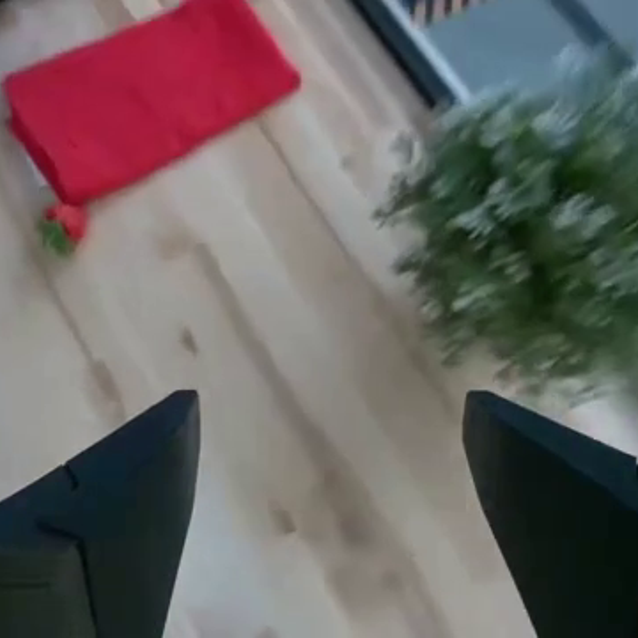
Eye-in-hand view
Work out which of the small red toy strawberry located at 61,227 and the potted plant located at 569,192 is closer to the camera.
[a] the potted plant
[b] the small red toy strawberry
[a]
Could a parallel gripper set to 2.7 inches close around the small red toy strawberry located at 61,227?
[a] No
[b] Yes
[b]
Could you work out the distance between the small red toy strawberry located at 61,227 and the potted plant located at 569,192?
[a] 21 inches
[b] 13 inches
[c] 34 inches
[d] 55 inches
[b]
